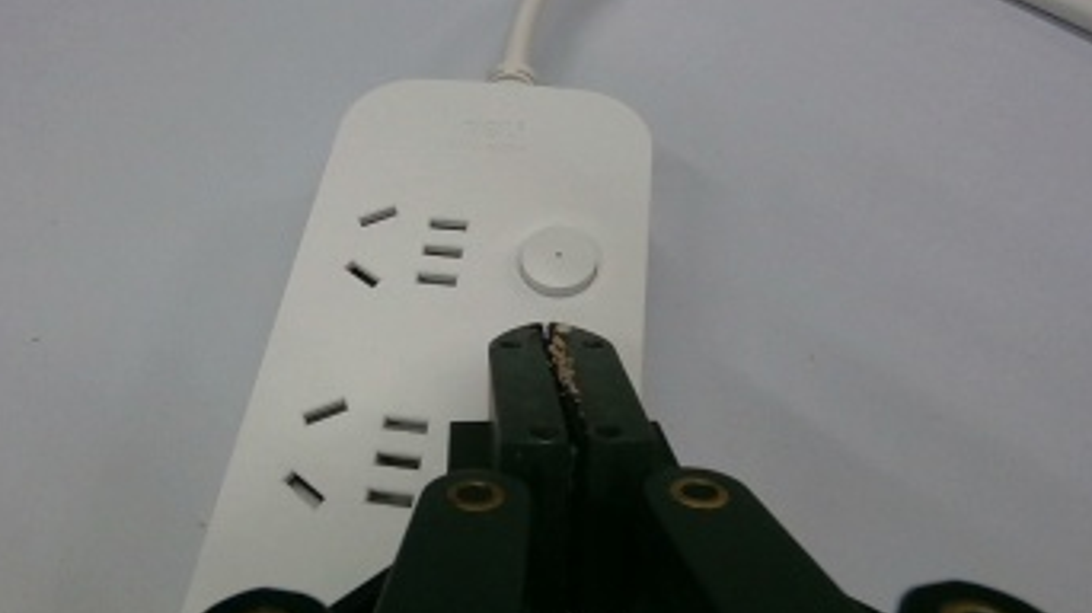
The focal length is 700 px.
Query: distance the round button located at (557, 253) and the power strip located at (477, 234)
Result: 16mm.
